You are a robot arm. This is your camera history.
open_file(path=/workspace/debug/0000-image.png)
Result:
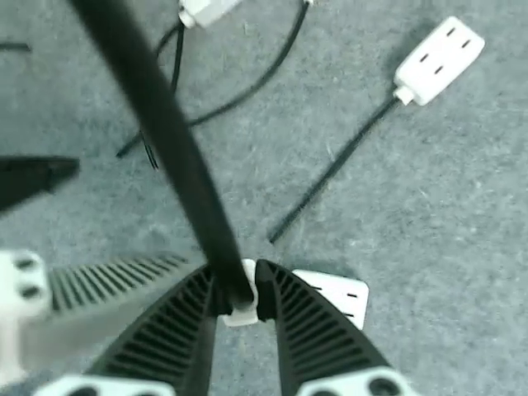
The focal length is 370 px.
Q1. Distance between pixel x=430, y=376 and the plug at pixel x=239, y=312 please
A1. 0.170 m

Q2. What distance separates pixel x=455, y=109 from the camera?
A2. 0.242 m

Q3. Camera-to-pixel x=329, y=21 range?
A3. 0.264 m

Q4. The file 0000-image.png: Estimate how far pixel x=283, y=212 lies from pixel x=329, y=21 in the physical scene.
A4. 0.138 m

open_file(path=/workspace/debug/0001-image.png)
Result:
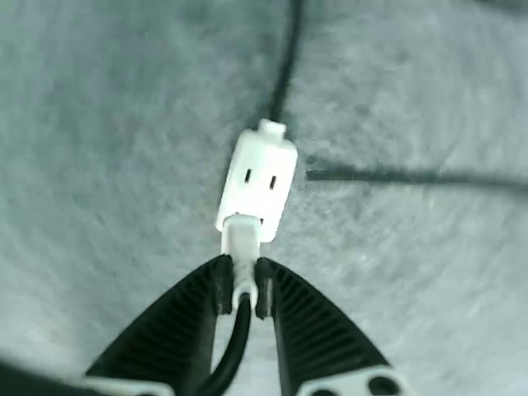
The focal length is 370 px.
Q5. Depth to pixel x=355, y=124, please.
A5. 0.181 m

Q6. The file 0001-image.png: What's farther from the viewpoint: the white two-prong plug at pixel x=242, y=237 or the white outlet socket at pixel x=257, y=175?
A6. The white outlet socket

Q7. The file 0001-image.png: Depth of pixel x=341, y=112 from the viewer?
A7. 0.179 m

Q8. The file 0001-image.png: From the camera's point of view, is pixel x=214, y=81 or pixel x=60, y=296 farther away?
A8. Pixel x=60, y=296

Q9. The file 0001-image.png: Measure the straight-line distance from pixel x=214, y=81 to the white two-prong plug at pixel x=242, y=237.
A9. 0.075 m

